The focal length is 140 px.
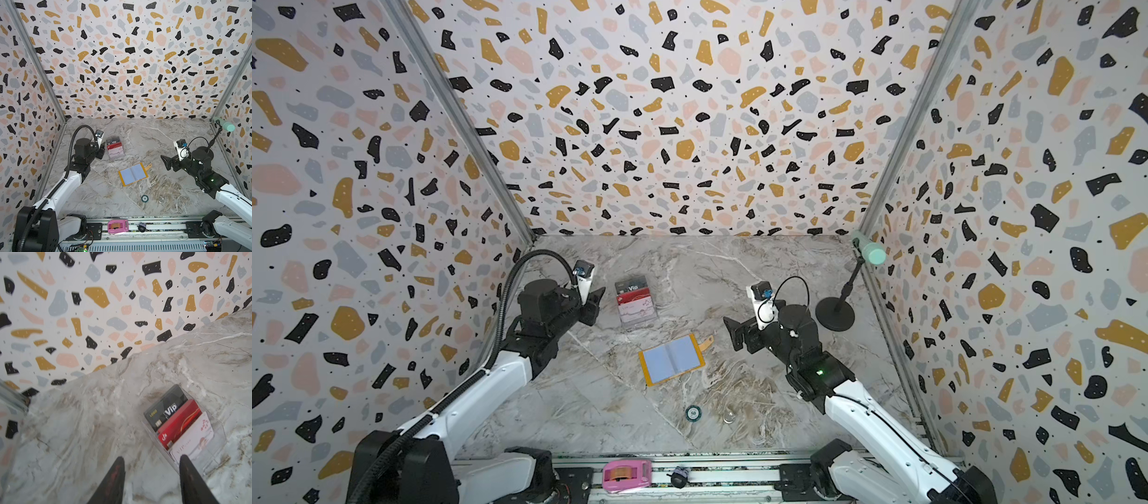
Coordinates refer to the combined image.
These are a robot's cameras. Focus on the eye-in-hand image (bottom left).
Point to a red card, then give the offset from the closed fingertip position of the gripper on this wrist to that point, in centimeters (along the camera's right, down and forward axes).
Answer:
(180, 424), offset (7.9, 2.2, 14.4)

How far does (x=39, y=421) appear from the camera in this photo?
436 millimetres

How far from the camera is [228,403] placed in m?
0.273

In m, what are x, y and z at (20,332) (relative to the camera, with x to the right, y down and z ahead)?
(-0.257, -0.106, 0.420)

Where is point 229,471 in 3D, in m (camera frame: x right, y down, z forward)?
(0.172, 0.146, 0.203)

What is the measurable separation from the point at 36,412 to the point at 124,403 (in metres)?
0.270

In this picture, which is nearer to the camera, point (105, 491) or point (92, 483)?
point (105, 491)

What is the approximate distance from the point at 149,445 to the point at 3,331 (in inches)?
17.01

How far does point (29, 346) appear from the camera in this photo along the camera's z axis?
0.443 meters

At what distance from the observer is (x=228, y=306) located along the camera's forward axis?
475 mm

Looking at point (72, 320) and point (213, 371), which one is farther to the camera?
point (72, 320)

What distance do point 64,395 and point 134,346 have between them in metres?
0.264

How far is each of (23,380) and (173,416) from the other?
0.473 m

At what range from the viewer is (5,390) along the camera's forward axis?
483mm

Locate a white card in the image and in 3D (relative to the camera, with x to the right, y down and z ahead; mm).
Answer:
(192, 439), at (113, 97, 219)

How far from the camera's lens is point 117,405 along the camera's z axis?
378mm

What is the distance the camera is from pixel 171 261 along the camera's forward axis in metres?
0.377

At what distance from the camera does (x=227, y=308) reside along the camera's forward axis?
18.84 inches
